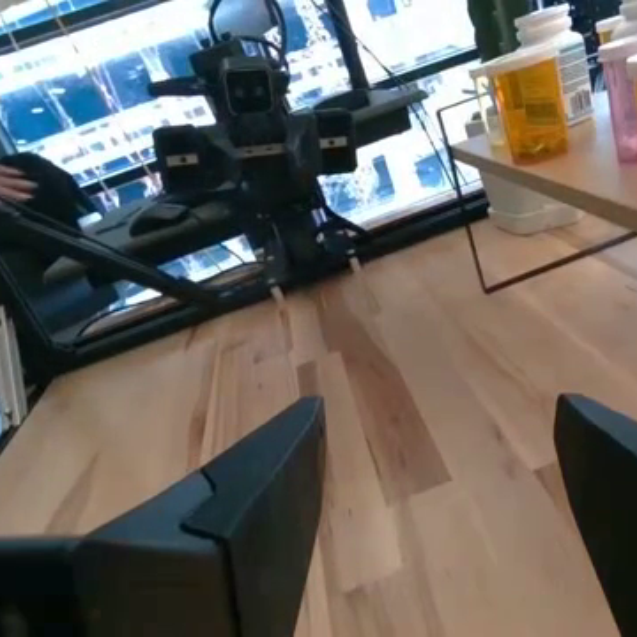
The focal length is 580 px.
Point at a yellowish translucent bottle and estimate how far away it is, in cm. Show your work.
Location: (522, 71)
Edge pixels: (502, 112), (561, 96)
Size in the image = √((561 − 502)² + (112 − 96)²) = 61 px
Physical size ≈ 3.7 cm
Distance = focal length × physical size ÷ size in the image = 580 × 3.7 ÷ 61 = 35.2 cm
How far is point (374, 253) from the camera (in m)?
0.758
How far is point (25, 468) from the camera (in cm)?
53.0
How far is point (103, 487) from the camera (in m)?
0.460
